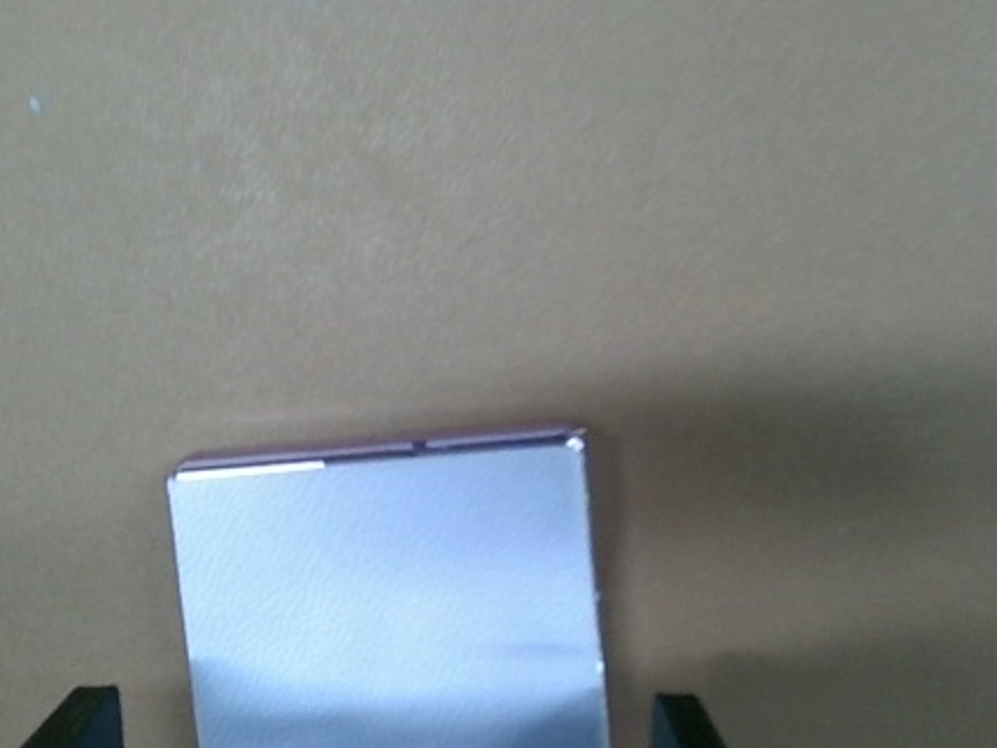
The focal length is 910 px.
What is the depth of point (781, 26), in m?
0.16
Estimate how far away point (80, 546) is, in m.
0.18
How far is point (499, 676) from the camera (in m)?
0.16
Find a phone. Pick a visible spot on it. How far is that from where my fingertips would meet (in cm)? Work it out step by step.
Where the fingertips would meet: at (396, 716), depth ≈ 16.4 cm
Phone: at (390, 600), depth ≈ 16.1 cm
Ahead = object depth − fingertip depth = 16.1 − 16.4 = -0.3 cm
Right of the fingertips ≈ -0.1 cm
Down from the fingertips ≈ -2.2 cm
Total distance = √(ahead² + right² + down²) = √((-0.3)² + (-0.1)² + (-2.2)²) = 2.2 cm
